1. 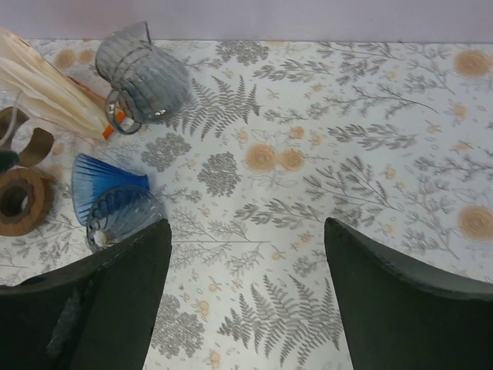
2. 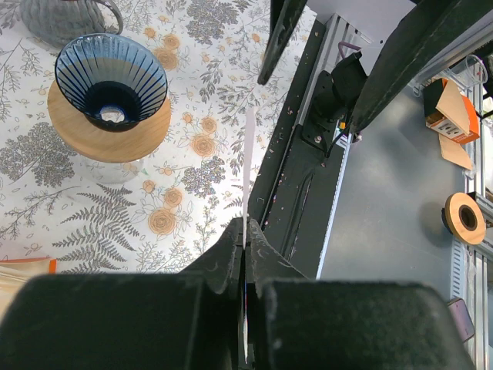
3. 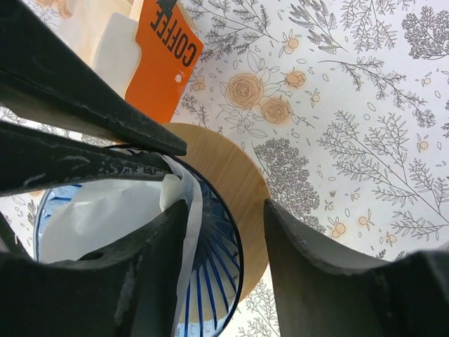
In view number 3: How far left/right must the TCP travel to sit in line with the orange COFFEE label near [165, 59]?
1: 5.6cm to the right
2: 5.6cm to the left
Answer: 2: 5.6cm to the left
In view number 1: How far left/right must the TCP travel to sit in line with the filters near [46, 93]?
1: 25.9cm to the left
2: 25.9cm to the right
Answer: 1: 25.9cm to the left
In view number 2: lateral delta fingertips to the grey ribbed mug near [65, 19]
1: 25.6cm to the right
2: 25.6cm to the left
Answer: 2: 25.6cm to the left
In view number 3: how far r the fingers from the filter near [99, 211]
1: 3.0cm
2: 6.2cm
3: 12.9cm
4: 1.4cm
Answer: 2: 6.2cm
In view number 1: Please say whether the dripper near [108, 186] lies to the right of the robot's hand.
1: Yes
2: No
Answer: 2: No
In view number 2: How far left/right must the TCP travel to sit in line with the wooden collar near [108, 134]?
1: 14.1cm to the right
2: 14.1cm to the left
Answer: 2: 14.1cm to the left
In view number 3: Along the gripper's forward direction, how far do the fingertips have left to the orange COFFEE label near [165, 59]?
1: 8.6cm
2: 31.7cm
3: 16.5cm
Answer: 3: 16.5cm
